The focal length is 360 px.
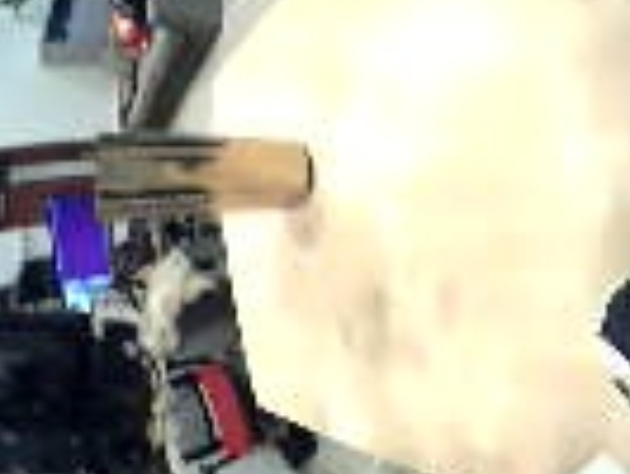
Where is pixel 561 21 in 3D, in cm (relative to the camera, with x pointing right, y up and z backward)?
(18.8, 19.0, -23.2)

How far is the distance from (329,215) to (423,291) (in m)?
0.18

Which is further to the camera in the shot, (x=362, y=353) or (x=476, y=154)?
(x=362, y=353)

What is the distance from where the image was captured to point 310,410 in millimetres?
589

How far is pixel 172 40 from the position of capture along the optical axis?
2.62 meters

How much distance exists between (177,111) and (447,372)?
380.5 centimetres

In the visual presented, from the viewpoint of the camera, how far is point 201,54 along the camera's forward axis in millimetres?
2926

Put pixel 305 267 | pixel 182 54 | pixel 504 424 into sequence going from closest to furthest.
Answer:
pixel 504 424 → pixel 305 267 → pixel 182 54

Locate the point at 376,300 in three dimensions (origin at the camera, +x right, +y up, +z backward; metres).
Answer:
(0.074, -0.077, -0.431)

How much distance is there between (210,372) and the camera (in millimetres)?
1714

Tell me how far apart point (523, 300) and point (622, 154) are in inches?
5.85

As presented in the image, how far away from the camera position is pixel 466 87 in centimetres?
31.4

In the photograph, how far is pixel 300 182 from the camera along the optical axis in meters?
0.51

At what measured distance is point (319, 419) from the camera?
0.57 metres

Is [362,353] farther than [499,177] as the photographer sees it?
Yes

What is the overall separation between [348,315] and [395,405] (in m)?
0.14

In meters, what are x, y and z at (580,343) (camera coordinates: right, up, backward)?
(0.212, -0.082, -0.229)

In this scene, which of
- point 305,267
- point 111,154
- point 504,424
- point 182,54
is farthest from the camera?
point 182,54

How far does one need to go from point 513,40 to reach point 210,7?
291.5cm

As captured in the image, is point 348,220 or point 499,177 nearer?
point 499,177

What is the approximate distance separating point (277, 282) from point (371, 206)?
270 mm

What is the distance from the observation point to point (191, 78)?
316.7cm

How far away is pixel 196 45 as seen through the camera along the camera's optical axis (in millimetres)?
2780
